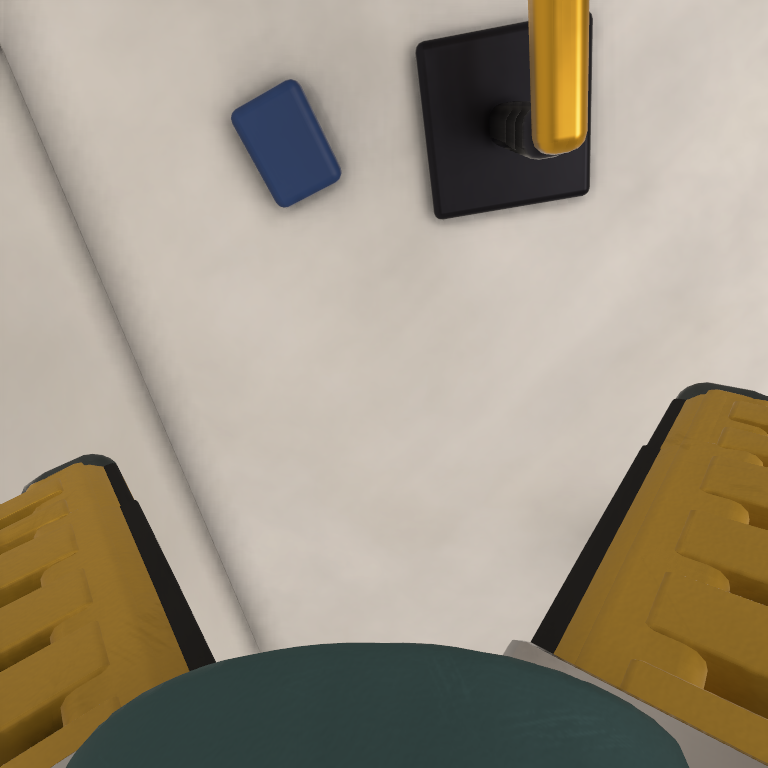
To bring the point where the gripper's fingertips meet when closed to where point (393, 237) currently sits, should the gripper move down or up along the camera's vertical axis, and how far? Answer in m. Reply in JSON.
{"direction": "up", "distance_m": 0.149}

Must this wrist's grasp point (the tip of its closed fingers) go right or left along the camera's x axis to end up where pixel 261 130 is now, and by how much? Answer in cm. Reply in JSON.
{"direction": "left", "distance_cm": 9.5}

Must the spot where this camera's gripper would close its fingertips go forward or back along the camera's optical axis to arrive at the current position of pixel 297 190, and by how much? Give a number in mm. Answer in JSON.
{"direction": "forward", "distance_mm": 310}

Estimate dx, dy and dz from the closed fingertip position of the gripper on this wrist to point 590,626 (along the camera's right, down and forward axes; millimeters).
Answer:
(22, 7, -55)

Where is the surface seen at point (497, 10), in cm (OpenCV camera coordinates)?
(8.3, -27.3, 39.0)

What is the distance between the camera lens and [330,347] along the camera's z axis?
0.516 metres

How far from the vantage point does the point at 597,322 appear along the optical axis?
0.506 m

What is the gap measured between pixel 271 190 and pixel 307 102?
0.071 m

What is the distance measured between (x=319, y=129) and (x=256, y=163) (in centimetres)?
5.6

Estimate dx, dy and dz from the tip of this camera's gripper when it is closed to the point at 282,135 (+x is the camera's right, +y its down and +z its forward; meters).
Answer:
(-0.079, -0.211, 0.291)

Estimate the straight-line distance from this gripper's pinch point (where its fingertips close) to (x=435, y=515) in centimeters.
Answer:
52.2

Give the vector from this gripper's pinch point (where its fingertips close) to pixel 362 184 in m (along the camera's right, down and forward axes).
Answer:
(-0.019, -0.188, 0.329)

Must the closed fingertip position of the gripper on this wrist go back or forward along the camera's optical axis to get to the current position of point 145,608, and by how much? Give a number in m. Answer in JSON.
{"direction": "back", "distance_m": 0.043}

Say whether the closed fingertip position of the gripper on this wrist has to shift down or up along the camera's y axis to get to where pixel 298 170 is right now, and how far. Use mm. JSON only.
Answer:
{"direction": "up", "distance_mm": 189}

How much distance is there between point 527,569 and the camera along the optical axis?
0.661 m

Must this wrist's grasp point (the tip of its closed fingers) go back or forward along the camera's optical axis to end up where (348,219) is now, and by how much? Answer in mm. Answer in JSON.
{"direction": "forward", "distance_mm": 343}

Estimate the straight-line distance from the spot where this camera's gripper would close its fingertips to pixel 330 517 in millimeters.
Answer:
523

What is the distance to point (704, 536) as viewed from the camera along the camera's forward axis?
0.068 metres

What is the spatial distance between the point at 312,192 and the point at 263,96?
0.075 m

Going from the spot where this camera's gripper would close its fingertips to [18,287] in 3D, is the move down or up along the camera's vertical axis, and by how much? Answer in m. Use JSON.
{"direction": "up", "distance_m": 0.089}
